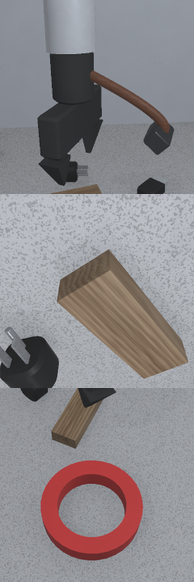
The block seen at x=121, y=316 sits 14.1 cm from the camera.
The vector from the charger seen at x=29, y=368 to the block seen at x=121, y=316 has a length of 6.4 cm.
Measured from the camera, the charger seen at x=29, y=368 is 15.5 cm away.
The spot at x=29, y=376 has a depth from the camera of 15.4 cm.
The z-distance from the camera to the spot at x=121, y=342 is 15.5 cm.
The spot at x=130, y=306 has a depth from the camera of 13.6 cm.
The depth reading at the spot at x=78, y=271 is 14.0 cm.
